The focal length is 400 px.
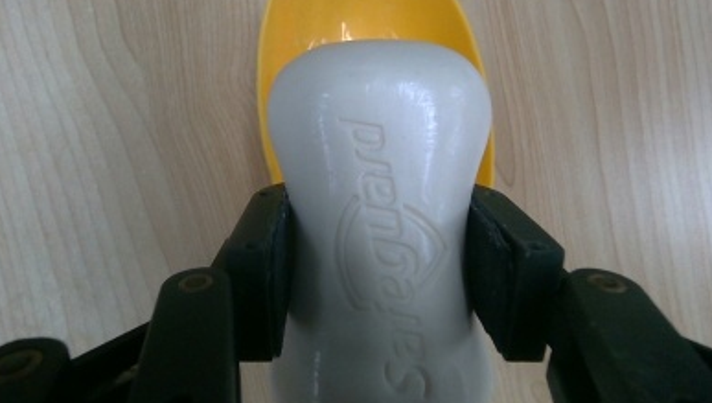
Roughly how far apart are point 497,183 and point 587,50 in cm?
8.1

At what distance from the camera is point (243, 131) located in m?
0.18

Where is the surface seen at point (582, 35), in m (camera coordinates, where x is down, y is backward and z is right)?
(-0.082, -0.200, 0.112)

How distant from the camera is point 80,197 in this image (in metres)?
0.17

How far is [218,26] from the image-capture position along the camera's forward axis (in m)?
0.17

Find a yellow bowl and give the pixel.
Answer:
(295, 30)

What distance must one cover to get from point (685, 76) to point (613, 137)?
0.167 feet

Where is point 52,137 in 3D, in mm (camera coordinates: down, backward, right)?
(-27, -163, -129)

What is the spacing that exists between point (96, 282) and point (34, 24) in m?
0.11

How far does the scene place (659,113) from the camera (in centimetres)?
20.7

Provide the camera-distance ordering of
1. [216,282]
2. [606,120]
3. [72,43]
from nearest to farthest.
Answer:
[216,282] → [72,43] → [606,120]

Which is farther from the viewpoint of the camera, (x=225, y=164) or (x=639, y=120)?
(x=639, y=120)

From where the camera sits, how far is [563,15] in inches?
7.80

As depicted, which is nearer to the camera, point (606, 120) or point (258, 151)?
point (258, 151)

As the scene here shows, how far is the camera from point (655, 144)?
0.682 ft

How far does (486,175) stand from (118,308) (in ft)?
0.58

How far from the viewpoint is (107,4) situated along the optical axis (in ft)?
0.55

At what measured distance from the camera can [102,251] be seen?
0.17 m
